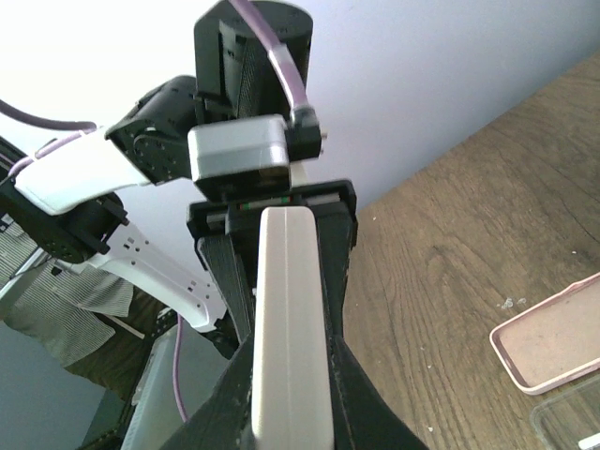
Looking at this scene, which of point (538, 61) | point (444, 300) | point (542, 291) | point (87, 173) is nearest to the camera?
point (87, 173)

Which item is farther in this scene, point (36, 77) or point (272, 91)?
point (36, 77)

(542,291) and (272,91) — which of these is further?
(542,291)

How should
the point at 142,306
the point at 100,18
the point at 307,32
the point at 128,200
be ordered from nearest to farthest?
the point at 307,32 → the point at 100,18 → the point at 128,200 → the point at 142,306

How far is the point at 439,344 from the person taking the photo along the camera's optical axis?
17.41 inches

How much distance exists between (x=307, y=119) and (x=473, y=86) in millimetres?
646

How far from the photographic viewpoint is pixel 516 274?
1.420 feet

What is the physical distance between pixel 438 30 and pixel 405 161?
0.813 ft

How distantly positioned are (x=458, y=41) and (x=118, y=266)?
660 mm

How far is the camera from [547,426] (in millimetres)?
320

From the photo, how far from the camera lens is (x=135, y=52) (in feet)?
2.07

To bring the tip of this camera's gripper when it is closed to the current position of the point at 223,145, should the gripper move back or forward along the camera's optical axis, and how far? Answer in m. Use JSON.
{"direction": "forward", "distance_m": 0.058}

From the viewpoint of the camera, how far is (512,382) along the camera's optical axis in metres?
0.36

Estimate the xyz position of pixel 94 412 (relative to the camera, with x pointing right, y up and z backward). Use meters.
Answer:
(-1.663, -1.533, -2.949)

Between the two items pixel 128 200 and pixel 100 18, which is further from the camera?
pixel 128 200

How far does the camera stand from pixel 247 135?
154 millimetres

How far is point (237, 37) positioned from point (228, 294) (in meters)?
0.14

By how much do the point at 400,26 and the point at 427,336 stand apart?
1.670ft

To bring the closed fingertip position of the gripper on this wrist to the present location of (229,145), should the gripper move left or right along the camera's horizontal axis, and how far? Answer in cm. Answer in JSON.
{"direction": "left", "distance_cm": 3.0}

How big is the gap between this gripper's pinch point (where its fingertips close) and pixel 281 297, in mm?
34

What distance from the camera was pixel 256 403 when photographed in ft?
0.19

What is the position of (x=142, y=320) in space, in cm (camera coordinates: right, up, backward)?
(-53.4, -32.8, -125.2)

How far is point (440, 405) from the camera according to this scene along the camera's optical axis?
395mm

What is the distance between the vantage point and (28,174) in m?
0.37

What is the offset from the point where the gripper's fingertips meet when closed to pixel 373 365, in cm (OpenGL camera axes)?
(9.9, -15.4, -39.4)

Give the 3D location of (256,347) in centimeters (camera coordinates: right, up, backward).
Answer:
(-0.7, -2.1, -6.3)

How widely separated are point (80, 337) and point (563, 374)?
1.27 m
